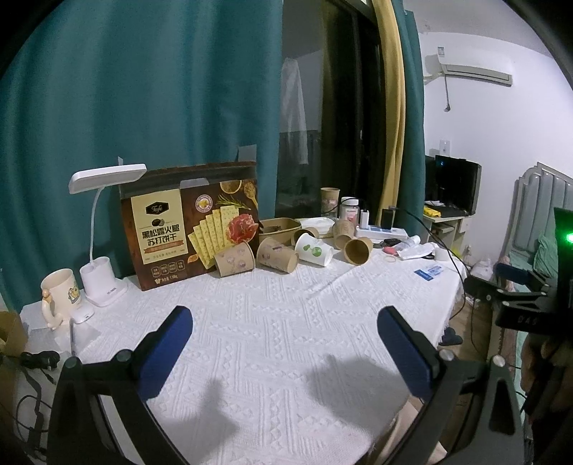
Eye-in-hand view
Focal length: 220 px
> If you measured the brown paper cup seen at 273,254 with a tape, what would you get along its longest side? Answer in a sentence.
I'd put the brown paper cup seen at 273,254 at 10.1 centimetres.
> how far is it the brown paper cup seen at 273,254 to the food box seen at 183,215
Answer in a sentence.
The distance is about 22.6 centimetres.
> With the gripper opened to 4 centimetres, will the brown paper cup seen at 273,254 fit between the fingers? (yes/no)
No.
